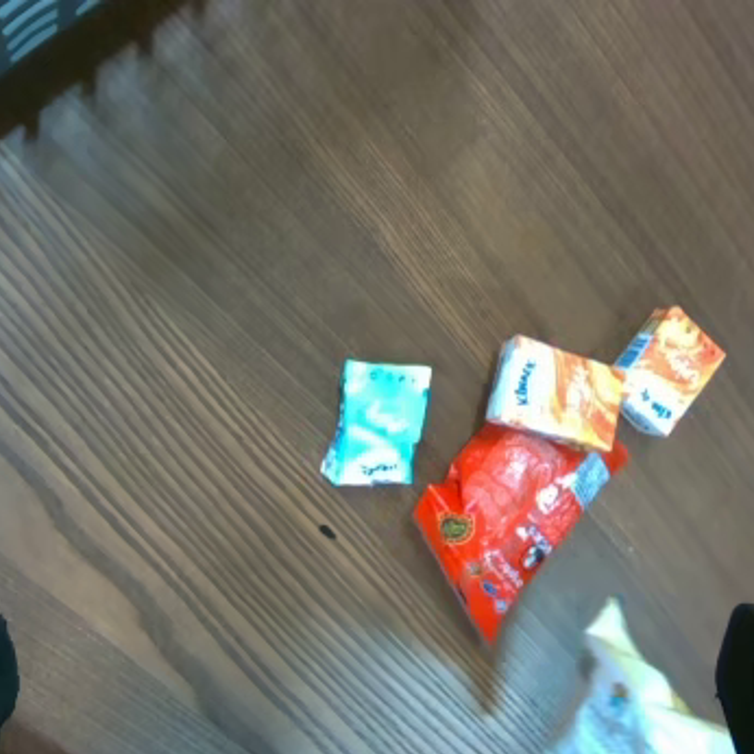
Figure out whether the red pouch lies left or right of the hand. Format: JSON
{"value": "right"}
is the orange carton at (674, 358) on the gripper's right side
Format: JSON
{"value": true}
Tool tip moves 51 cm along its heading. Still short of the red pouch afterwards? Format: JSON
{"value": false}
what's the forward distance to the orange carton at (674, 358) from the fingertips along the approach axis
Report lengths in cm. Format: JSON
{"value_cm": 36.0}
